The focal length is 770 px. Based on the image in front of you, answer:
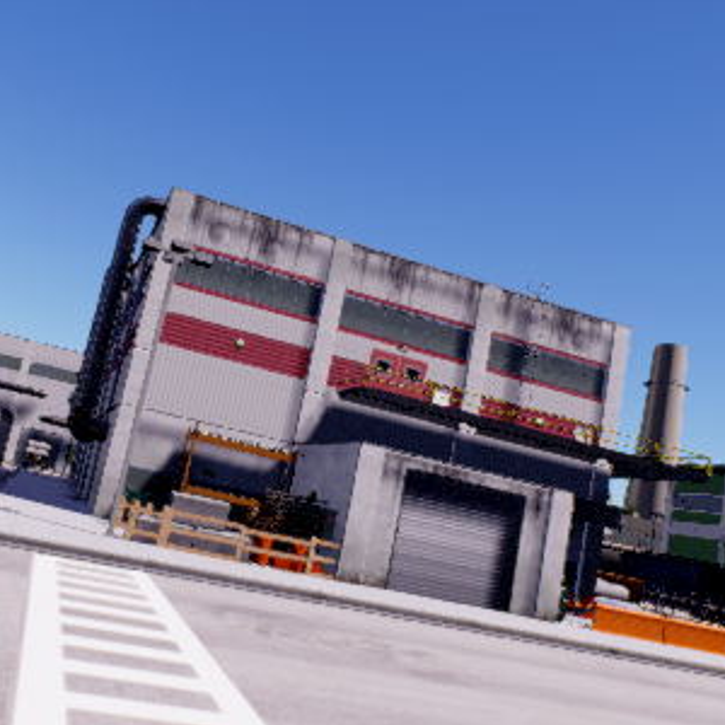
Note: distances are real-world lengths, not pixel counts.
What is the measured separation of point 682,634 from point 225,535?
18874 millimetres

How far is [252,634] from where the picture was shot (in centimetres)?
1458

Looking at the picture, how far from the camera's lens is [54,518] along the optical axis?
26.4 metres

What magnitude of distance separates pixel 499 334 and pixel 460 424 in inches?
202

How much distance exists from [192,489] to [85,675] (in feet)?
73.8

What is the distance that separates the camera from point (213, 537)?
25326 millimetres

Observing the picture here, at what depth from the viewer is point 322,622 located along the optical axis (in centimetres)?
1828

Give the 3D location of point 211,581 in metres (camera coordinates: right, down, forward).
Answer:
(-4.18, 5.98, 20.56)

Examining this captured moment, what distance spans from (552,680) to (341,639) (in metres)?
4.84

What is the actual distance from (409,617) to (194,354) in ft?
53.2

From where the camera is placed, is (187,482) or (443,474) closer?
(443,474)

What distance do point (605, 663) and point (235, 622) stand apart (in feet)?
41.5

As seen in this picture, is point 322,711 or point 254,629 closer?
point 322,711

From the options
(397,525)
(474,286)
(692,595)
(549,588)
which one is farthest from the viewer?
(692,595)

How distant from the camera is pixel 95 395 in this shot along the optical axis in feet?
121

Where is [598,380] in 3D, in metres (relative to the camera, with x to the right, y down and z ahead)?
(11.97, 1.08, 42.30)

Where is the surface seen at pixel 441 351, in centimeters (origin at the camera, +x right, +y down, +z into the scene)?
(360, -42, 3890)

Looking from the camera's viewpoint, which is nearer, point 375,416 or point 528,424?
point 375,416

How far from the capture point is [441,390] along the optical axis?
3845 cm

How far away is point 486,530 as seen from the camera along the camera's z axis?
29.9 m

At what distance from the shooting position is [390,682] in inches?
519

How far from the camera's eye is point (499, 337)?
40.1m

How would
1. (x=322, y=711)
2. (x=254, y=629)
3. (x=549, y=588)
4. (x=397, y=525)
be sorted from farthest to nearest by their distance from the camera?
1. (x=549, y=588)
2. (x=397, y=525)
3. (x=254, y=629)
4. (x=322, y=711)
